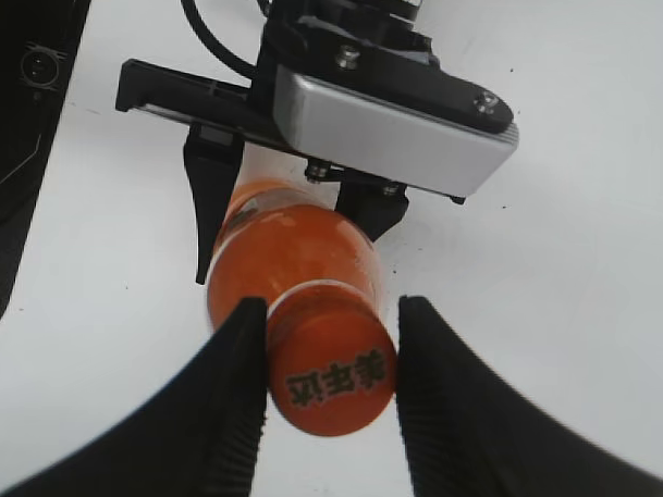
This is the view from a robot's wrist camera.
closer one (point (327, 372), point (397, 283)): point (327, 372)
Euclidean point (396, 41)–point (512, 363): 12 in
less depth (point (74, 108) vs point (307, 241)): point (307, 241)
camera depth of point (554, 246): 16 in
range to point (512, 363): 17 in
straight-line distance point (554, 246) to point (307, 241): 11 in
depth of point (396, 41): 8 in
